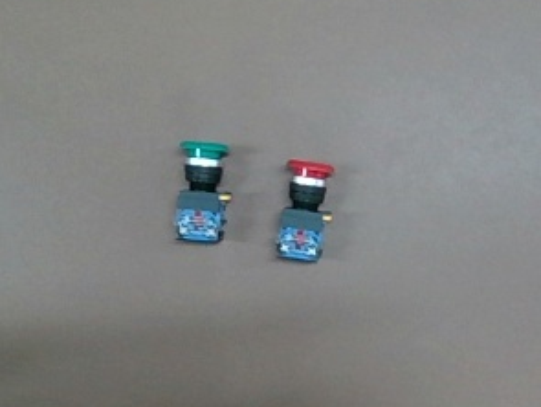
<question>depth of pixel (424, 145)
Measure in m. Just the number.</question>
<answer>0.580</answer>
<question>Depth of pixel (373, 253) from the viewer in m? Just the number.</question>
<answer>0.584</answer>
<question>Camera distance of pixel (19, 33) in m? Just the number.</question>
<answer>0.623</answer>
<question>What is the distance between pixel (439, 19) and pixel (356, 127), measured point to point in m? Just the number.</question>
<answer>0.108</answer>
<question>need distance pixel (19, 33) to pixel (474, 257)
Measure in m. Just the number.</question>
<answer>0.410</answer>
